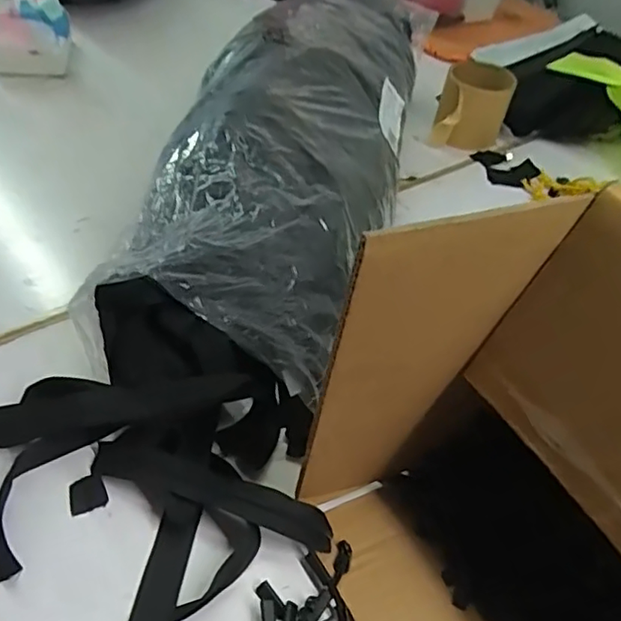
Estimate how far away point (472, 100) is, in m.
0.70
